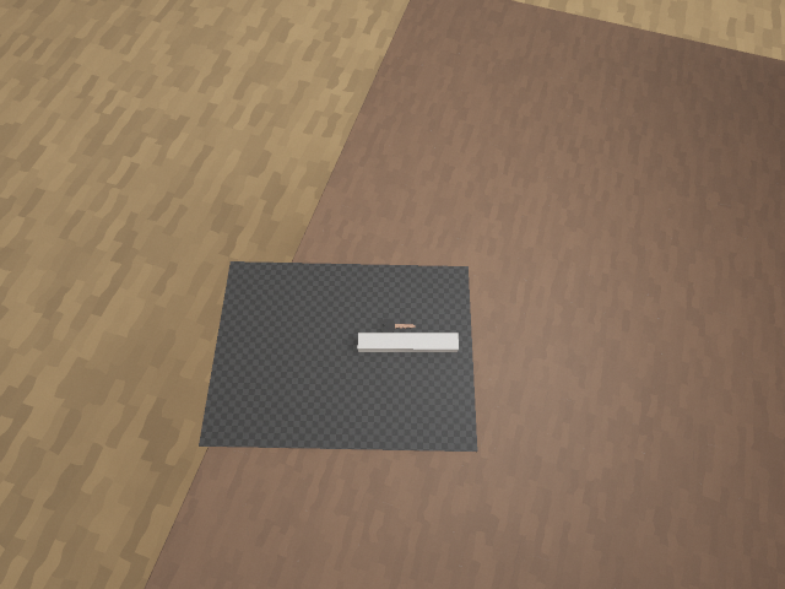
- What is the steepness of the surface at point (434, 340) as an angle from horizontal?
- 0 degrees.
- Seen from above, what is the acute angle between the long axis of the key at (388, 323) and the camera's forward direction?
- 89 degrees.
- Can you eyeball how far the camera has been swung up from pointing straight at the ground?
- 22 degrees.
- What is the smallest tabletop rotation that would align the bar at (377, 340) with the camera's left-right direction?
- 0 degrees.
